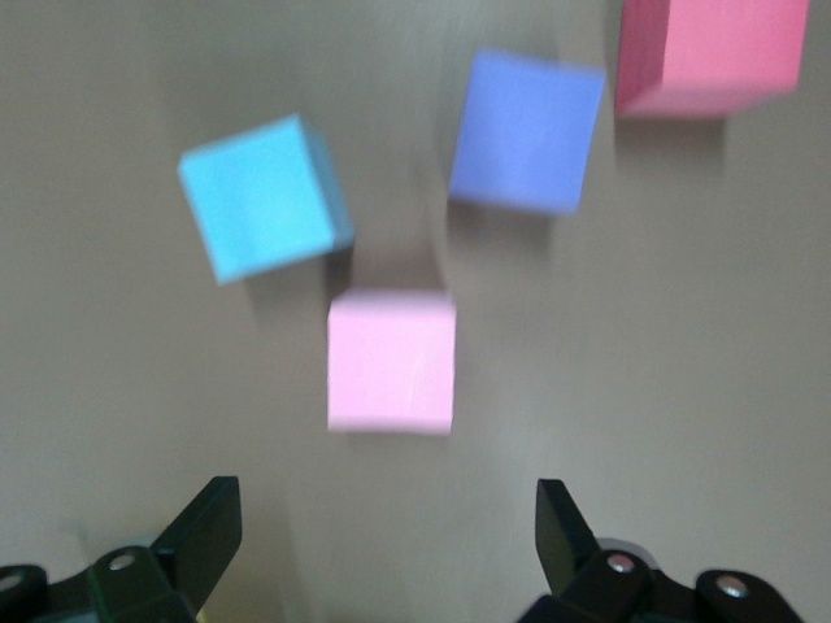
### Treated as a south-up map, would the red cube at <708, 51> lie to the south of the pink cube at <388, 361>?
yes

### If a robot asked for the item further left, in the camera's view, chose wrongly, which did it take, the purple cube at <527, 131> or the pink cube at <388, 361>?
the purple cube

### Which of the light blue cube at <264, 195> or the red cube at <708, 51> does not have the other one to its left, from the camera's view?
the light blue cube

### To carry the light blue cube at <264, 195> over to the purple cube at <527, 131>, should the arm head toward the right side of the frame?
yes

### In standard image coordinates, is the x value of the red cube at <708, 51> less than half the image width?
no

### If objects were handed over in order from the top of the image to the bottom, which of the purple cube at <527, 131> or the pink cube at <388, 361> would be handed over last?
the pink cube

